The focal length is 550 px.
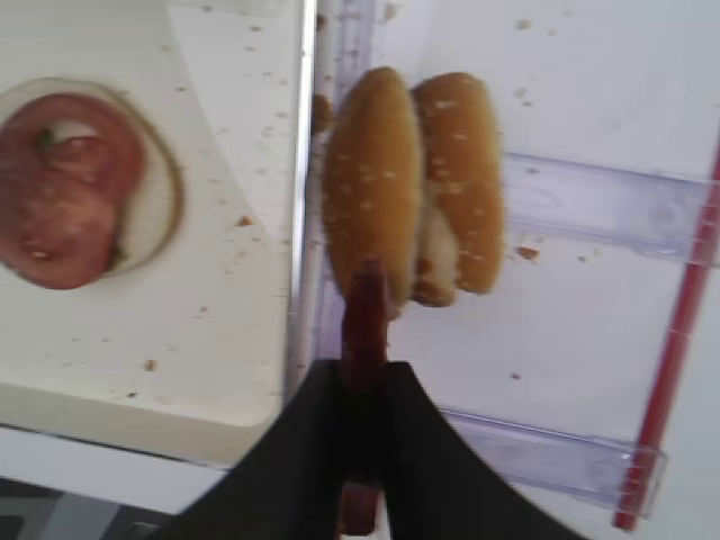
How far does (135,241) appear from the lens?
0.861 ft

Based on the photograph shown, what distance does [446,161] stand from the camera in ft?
0.58

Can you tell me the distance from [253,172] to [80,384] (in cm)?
15.8

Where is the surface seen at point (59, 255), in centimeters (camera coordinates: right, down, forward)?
(-13.8, 0.1, 25.2)

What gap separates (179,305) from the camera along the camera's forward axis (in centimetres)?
28.6

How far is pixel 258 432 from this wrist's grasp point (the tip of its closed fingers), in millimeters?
201

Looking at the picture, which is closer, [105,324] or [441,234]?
[441,234]

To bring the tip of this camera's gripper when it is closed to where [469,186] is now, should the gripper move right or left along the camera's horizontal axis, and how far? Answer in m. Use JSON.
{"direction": "right", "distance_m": 0.034}

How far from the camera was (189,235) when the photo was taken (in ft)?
0.90

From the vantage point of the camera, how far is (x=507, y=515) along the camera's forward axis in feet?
0.22

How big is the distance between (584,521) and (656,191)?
0.18 metres

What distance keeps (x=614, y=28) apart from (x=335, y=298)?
0.573ft

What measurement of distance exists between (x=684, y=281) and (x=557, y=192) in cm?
7.4

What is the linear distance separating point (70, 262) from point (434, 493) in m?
0.23

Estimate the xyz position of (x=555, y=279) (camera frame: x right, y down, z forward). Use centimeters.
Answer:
(9.2, 1.3, 26.5)

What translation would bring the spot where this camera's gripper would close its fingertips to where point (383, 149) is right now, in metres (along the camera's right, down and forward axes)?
(0.006, -0.064, 0.045)

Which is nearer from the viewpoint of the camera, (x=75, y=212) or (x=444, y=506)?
(x=444, y=506)

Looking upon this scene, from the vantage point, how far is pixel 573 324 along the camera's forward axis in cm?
27.0

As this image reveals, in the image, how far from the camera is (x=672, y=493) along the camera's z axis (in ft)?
0.94

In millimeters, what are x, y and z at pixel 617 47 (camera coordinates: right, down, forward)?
(108, -87, 236)

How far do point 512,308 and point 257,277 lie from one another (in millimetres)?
128

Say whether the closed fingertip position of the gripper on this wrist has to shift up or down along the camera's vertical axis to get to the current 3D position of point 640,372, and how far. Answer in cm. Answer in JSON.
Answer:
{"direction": "down", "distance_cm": 2.6}

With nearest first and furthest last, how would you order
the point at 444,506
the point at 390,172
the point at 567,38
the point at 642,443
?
the point at 444,506
the point at 390,172
the point at 567,38
the point at 642,443

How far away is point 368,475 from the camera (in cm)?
11.4

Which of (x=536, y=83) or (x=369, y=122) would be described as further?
(x=536, y=83)

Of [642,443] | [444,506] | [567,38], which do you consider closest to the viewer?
[444,506]

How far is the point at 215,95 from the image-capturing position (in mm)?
254
